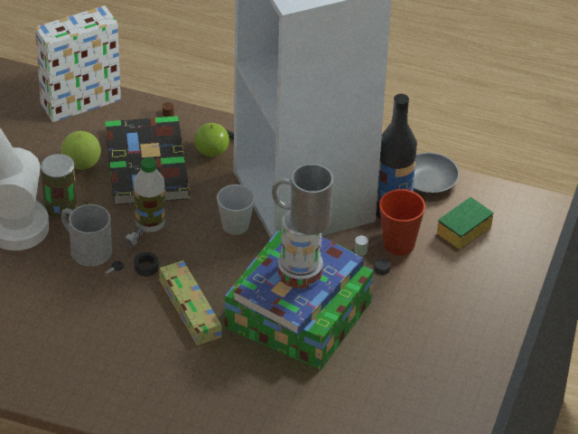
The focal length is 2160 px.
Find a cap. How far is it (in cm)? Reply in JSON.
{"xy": [361, 245], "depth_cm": 427.7}
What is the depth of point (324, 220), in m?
3.96
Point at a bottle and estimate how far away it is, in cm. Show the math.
Pixel: (396, 153)
Edges: (381, 155), (416, 158)
Span in pixels = √((416 − 381)² + (158 − 155)²) = 35 px
Actual span ≈ 7.0 cm
Depth = focal length × actual span / span in pixels = 2160 × 7.0 / 35 = 432.0 cm
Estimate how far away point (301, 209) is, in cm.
393.0
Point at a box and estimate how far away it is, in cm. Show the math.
Pixel: (190, 303)
Edges: (177, 310), (203, 295)
Span in pixels = √((203 − 177)² + (310 − 295)²) = 30 px
Actual span ≈ 5.7 cm
Depth = focal length × actual span / span in pixels = 2160 × 5.7 / 30 = 410.4 cm
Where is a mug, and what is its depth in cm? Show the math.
Pixel: (308, 198)
Edges: (302, 165), (302, 232)
Span in pixels = 232 − 165 = 67 px
Actual span ≈ 12.3 cm
Depth = focal length × actual span / span in pixels = 2160 × 12.3 / 67 = 396.5 cm
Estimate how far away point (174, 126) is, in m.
4.52
